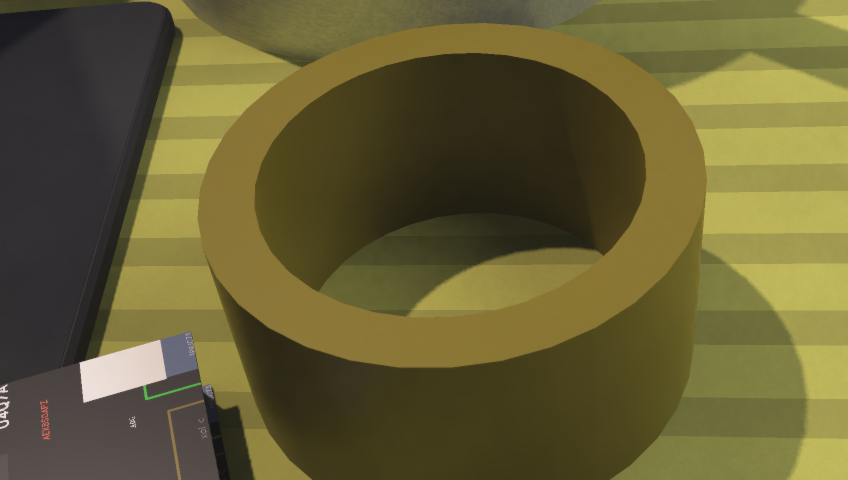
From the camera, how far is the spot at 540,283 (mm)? 272 mm
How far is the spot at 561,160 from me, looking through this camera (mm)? 268 mm
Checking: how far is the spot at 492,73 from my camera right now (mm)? 260 mm
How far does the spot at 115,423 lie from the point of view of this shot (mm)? 233 mm
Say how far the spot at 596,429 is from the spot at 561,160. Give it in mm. 72 mm
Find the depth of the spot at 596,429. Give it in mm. 219 mm
